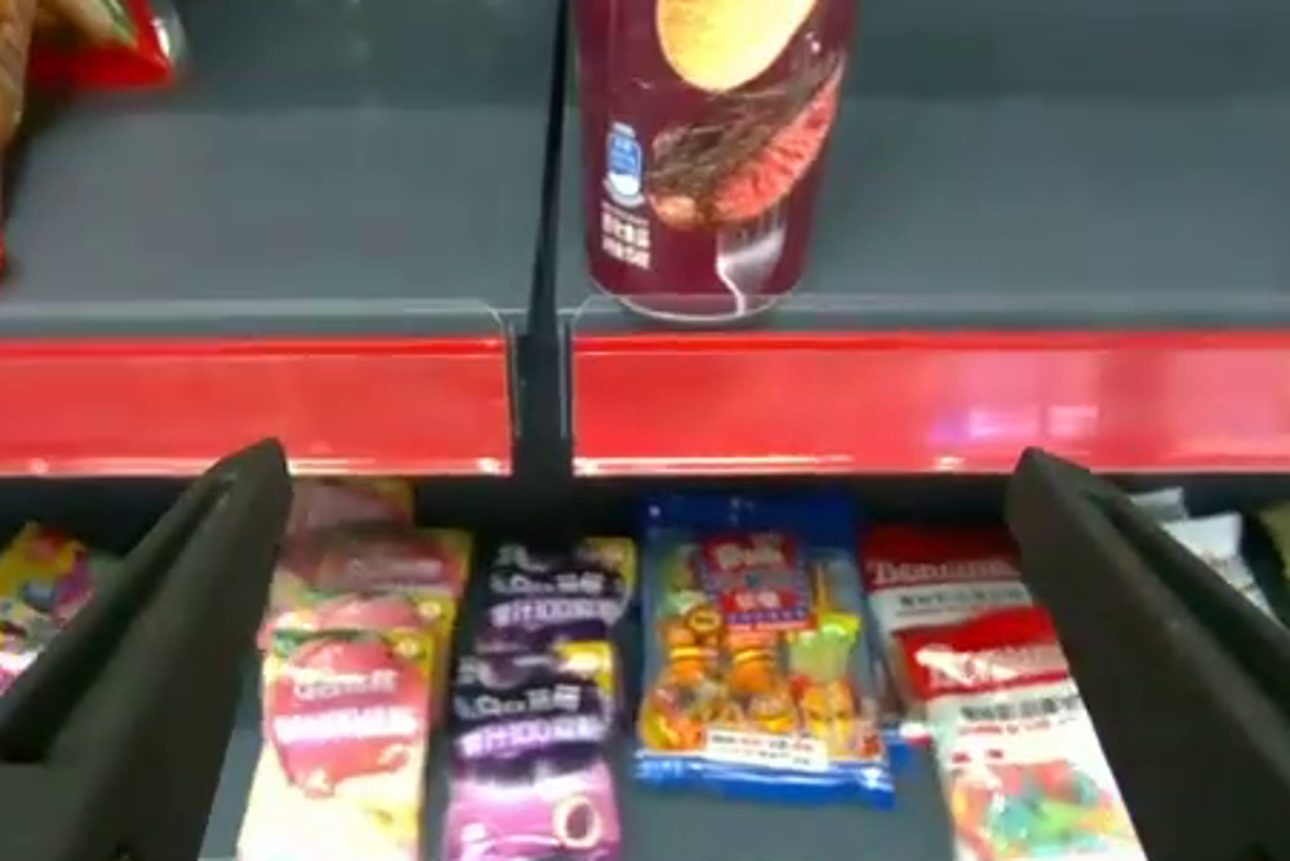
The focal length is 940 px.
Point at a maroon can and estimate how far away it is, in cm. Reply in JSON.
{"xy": [710, 61], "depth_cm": 20.3}
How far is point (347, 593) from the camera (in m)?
0.637
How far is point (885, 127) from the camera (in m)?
0.327
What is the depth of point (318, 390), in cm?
25.4
